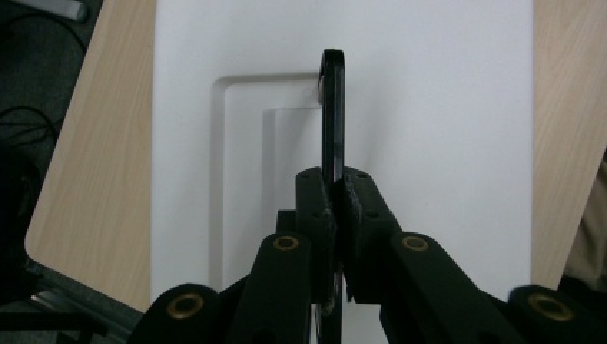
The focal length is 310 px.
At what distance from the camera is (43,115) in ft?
4.012

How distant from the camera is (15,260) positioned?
118.4 centimetres

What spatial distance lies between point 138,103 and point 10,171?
3.822 feet

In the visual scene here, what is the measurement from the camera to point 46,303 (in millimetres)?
1167

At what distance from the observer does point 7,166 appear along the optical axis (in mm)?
1143

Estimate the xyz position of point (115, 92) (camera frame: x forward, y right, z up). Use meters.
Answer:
(0.396, -0.242, 0.102)

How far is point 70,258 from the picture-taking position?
398mm

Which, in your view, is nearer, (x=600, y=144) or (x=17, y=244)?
(x=600, y=144)

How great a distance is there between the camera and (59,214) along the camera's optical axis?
40.4cm

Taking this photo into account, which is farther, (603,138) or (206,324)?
(603,138)

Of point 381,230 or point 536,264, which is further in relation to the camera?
point 536,264

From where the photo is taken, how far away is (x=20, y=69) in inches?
49.49

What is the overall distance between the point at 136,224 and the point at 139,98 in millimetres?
158

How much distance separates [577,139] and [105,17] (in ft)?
1.857

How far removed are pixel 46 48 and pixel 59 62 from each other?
0.290 ft

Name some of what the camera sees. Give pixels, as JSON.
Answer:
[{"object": "thin handle", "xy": [332, 121]}, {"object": "lid", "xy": [445, 129]}]

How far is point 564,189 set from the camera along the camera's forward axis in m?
0.303

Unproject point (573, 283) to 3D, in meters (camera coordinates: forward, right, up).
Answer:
(0.404, 0.353, -0.145)
